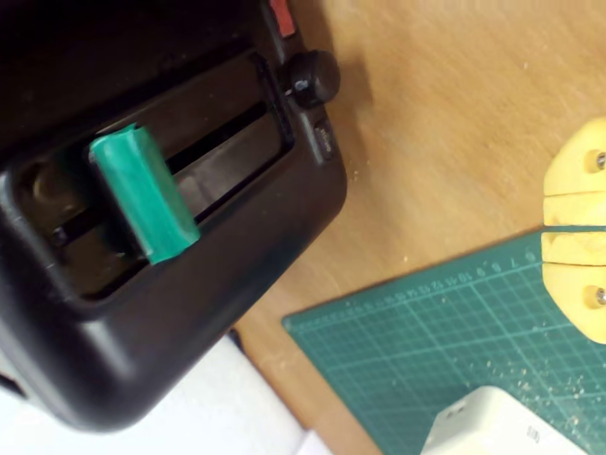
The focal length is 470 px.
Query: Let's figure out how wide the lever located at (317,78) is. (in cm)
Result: 3.5 cm
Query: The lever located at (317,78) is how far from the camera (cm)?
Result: 30.2 cm
